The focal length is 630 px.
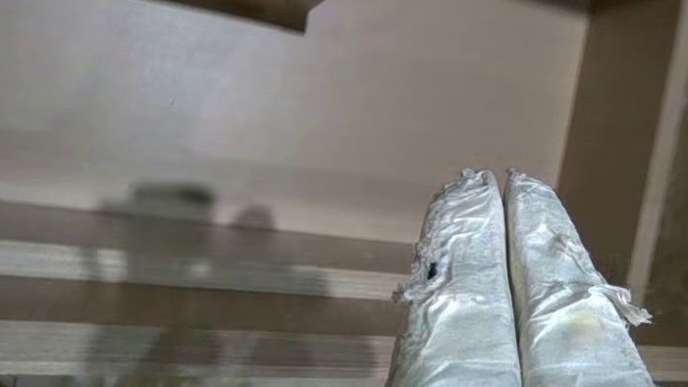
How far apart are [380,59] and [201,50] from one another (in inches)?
5.18

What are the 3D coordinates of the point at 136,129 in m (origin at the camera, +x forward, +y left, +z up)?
(0.459, 0.138, 0.043)

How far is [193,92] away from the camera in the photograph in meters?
0.466

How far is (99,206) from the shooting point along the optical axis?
1.528 feet

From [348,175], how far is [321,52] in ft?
0.312

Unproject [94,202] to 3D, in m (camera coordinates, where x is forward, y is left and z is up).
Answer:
(0.465, 0.168, -0.007)

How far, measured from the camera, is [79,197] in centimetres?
46.1

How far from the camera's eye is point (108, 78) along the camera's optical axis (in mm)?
451

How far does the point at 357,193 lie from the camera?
1.685 feet

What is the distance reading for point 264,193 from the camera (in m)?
0.495

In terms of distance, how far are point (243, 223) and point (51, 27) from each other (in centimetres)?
17.6

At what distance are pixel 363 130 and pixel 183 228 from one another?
153mm

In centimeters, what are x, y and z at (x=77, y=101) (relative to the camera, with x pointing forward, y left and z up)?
(44.8, 17.1, 5.9)

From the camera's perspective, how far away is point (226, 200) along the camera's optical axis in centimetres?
48.9

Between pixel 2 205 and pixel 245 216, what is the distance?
153 millimetres

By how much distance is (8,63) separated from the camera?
0.435 meters

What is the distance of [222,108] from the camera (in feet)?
1.553
